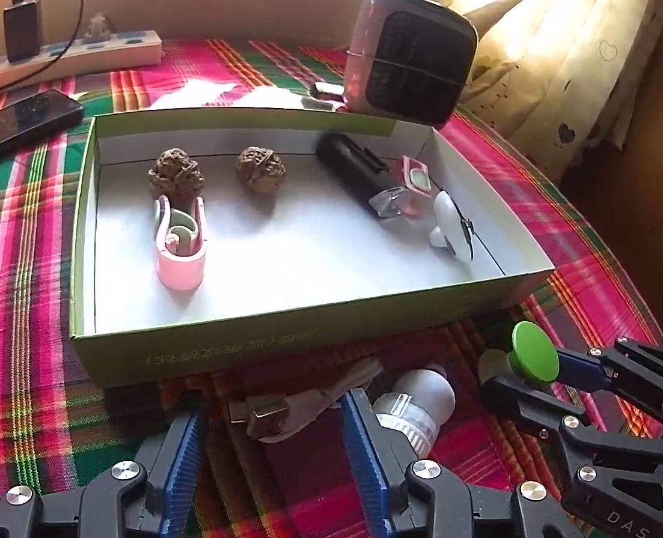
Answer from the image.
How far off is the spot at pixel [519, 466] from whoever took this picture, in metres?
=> I'd estimate 0.143 m.
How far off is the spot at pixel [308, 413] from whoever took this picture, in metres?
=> I'd estimate 0.119 m.
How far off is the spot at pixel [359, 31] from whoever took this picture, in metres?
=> I'd estimate 0.275 m.
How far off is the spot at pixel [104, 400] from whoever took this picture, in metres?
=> I'd estimate 0.107 m.
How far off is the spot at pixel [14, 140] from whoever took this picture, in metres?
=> I'd estimate 0.170 m.
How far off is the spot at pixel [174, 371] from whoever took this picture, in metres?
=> I'd estimate 0.117 m.
